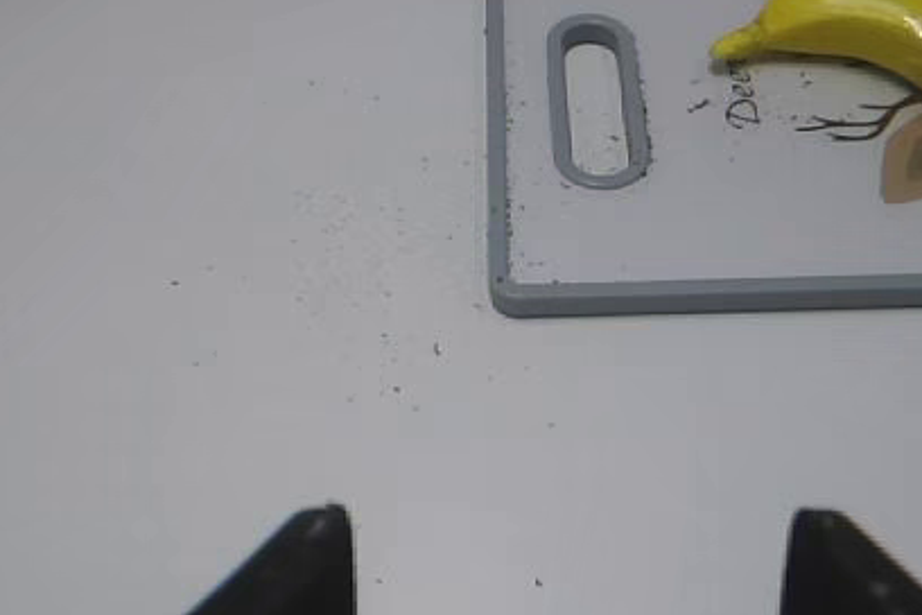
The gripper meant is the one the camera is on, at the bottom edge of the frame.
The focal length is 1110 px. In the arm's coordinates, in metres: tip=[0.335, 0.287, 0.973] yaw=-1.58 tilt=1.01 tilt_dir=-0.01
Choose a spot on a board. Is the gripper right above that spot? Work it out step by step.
Board: pixel (518, 274)
Going straight down, the gripper lands: below the picture
Gap right in the picture ≈ -0.017 m
Gap up in the picture ≈ 0.216 m
Picture right, in the arm's axes = (cos(yaw), sin(yaw)) = (cos(-1.58), sin(-1.58)) = (-0.009, -1.000)
Picture up, in the arm's axes = (-sin(yaw), cos(yaw)) = (1.000, -0.009)
Move = gap right × picture right + gap up × picture up = -0.017 × (-0.009, -1.000) + 0.216 × (1.000, -0.009) = (0.216, 0.015) m
Goal = tip + move = (0.335, 0.287) + (0.216, 0.015) = (0.551, 0.302) m
Distance to move = √(0.216² + 0.015²) = 0.217 m
Lined up (within 0.02 m)? 0.217 ≥ 0.02, so no
